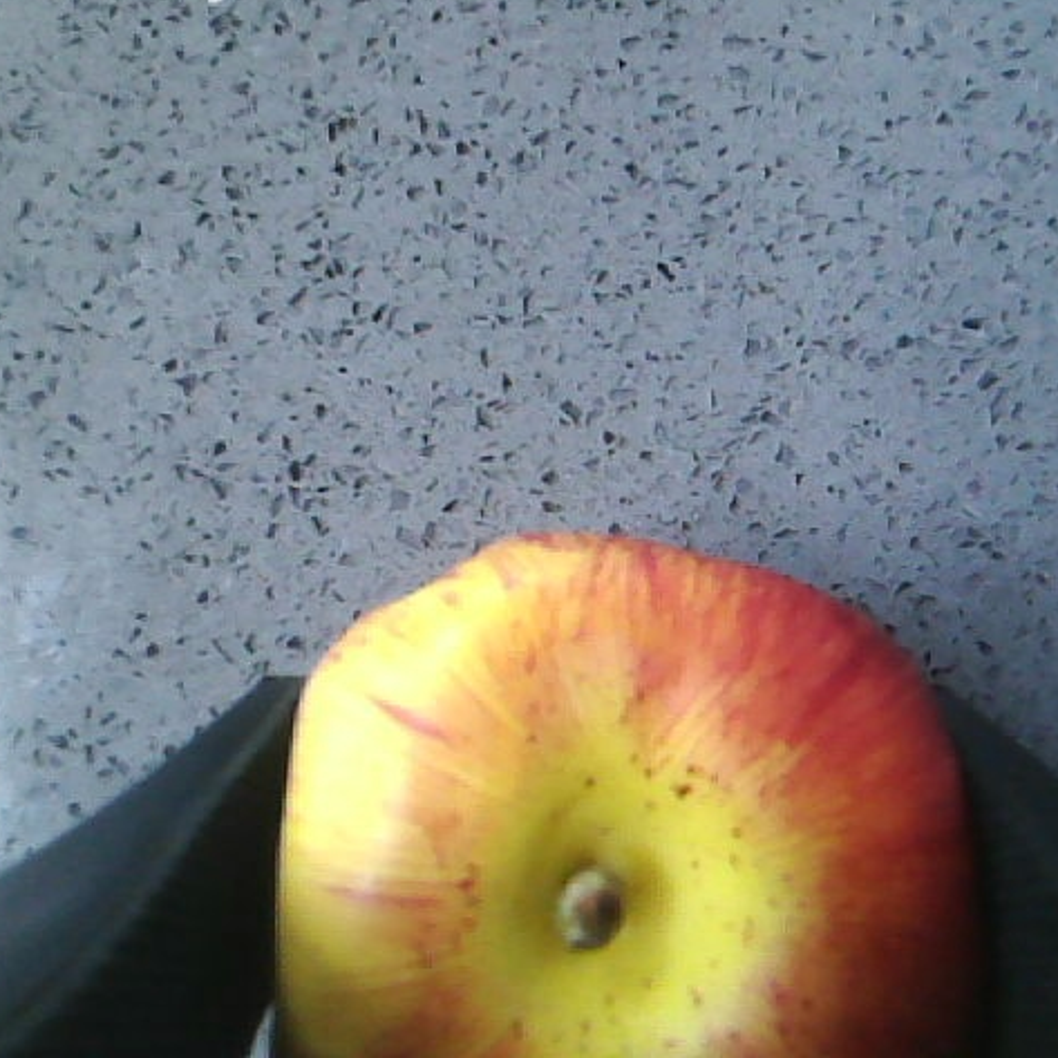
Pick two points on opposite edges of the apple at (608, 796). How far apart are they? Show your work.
Actual size ≈ 5.6 cm
Endpoints: (287, 796), (962, 796)
Size in pixels = 962 − 287 = 675 px
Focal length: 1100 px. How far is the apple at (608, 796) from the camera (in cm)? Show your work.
Depth = focal length × actual size ÷ size in pixels = 1100 × 5.6 ÷ 675 = 9.1 cm
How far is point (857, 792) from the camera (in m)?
0.088
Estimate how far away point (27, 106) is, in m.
0.163
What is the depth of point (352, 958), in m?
0.085
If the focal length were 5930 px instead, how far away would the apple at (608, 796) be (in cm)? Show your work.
Depth = focal length × actual size ÷ size in pixels = 5930 × 5.6 ÷ 675 = 49.2 cm
